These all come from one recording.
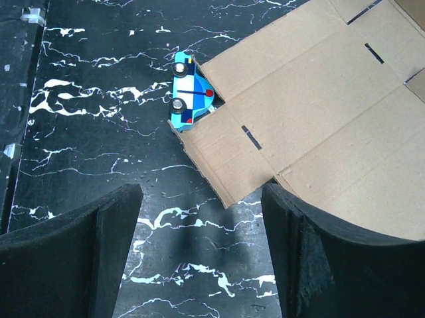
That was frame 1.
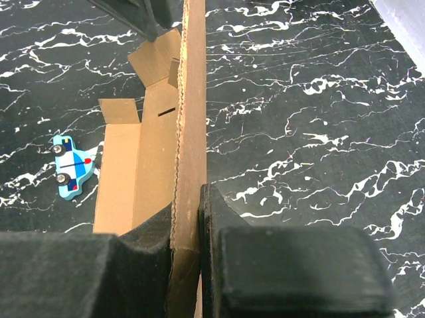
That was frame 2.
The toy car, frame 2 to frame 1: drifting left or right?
Right.
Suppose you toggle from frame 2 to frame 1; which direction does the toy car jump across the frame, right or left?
Right.
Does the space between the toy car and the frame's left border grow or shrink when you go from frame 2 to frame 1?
Grow.
